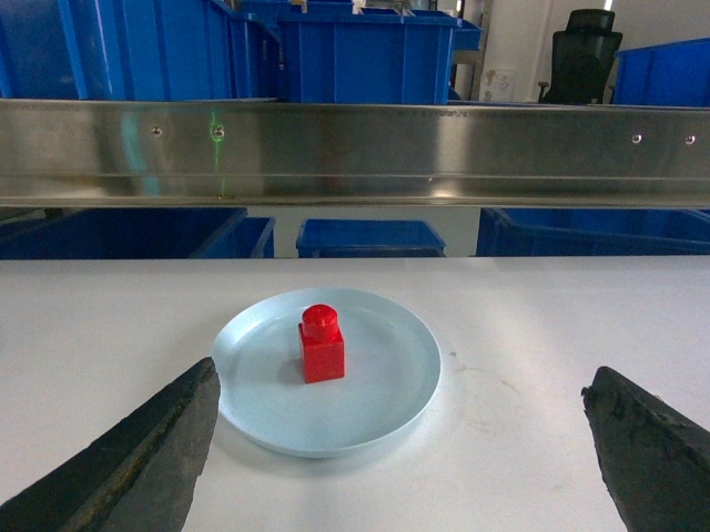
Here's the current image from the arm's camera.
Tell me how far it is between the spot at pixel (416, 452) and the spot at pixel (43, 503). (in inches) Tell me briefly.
10.3 inches or so.

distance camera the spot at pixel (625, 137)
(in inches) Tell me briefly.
About 17.2 inches.

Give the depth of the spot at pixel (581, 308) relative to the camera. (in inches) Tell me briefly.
Looks like 17.7 inches.

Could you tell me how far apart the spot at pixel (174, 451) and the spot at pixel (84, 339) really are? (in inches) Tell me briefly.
Straight line: 14.7 inches.

